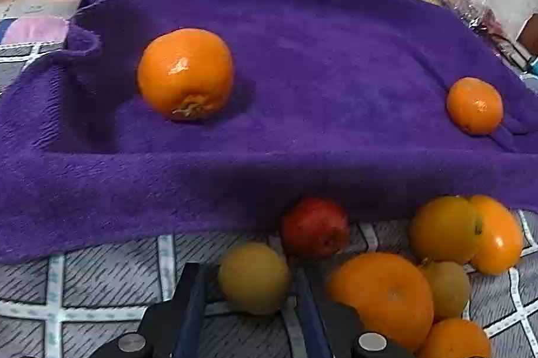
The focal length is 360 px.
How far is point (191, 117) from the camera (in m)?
0.161
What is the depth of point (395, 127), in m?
0.201
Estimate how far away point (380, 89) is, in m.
0.224
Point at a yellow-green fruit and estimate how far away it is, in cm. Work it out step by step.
Pixel: (255, 277)
Endpoints: (250, 313), (258, 242)
Size in pixels = √((258 - 250)² + (313 - 242)²) = 71 px
Actual size ≈ 2.4 cm
Distance from the camera = focal length × actual size / size in pixels = 360 × 2.4 / 71 = 12.2 cm
